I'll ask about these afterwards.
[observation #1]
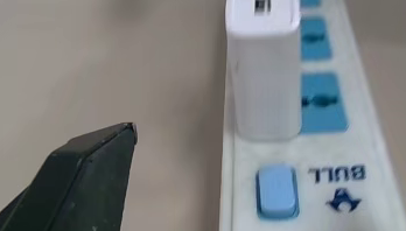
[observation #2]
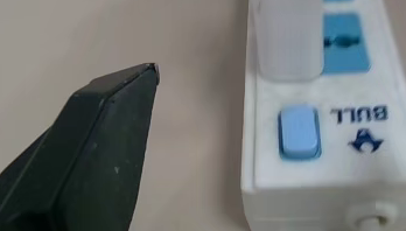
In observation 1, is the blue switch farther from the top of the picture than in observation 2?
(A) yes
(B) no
A
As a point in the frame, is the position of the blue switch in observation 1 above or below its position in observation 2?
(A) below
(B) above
A
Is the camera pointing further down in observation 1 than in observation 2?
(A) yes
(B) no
B
